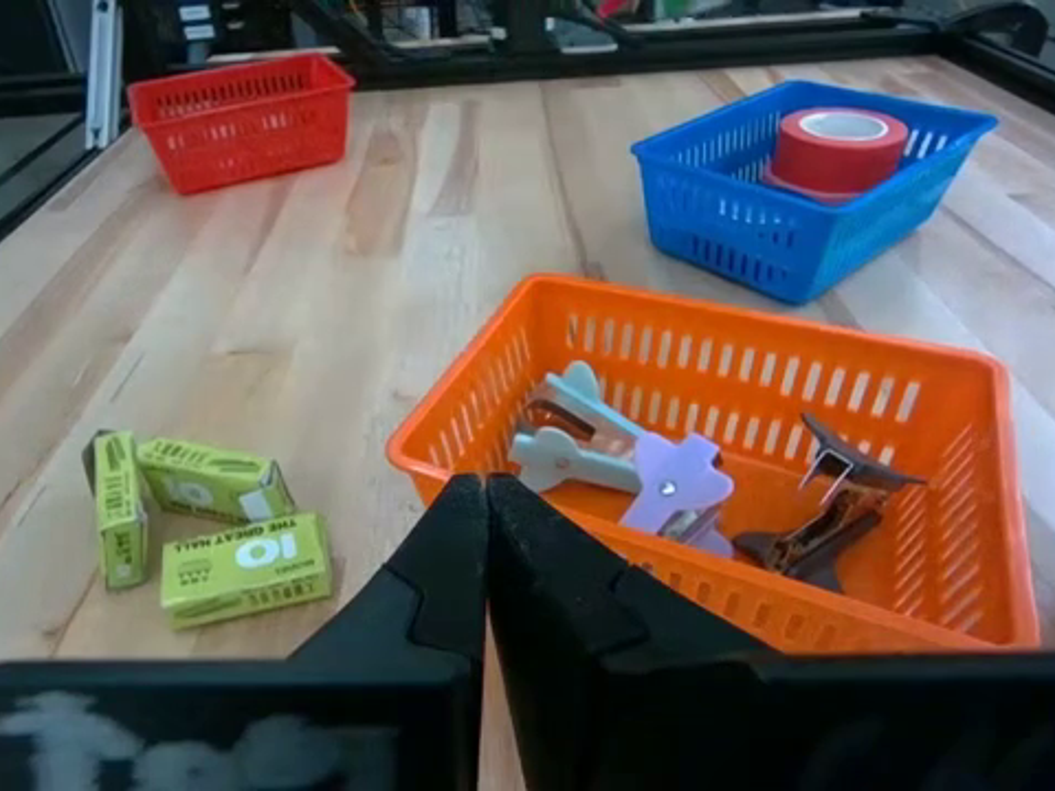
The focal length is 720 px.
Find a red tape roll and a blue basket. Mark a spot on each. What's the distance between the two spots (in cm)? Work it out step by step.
Red tape roll: at (840, 150), depth ~ 36.0 cm
Blue basket: at (763, 209), depth ~ 32.4 cm
Offset across the image ~ 6.9 cm
Depth offset = 36.0 - 32.4 = 3.6 cm
Distance = sqrt(offset across the image**2 + depth offset**2) = sqrt(6.9**2 + 3.6**2) = 7.8 cm
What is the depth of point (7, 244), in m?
0.47
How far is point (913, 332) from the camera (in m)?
0.32
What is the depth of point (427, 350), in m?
0.34
